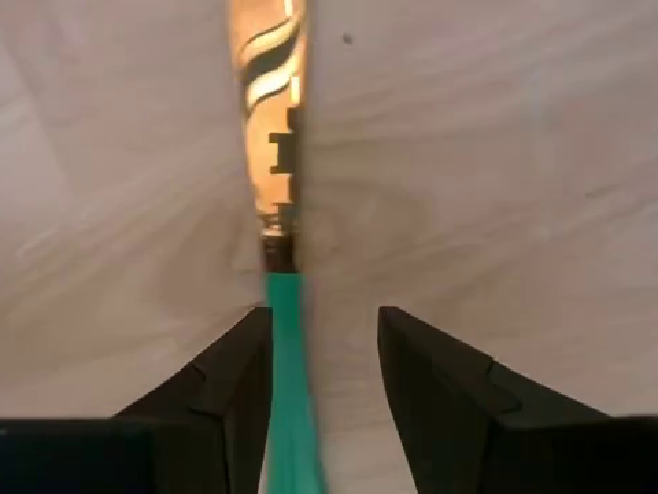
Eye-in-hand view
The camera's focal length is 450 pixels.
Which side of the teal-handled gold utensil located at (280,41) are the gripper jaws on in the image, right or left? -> right
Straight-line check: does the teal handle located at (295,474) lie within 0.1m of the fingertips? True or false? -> true
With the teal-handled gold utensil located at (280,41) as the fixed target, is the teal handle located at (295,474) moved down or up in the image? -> up
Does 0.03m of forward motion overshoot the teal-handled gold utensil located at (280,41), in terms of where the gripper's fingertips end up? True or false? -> true
